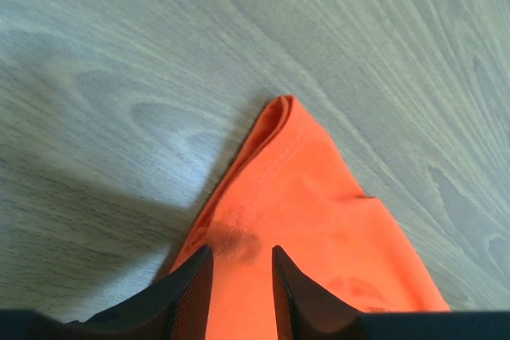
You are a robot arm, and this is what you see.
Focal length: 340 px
how much distance between gripper fingers and the cloth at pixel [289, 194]
(in centimetres) Return JSON. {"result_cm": 4.4}
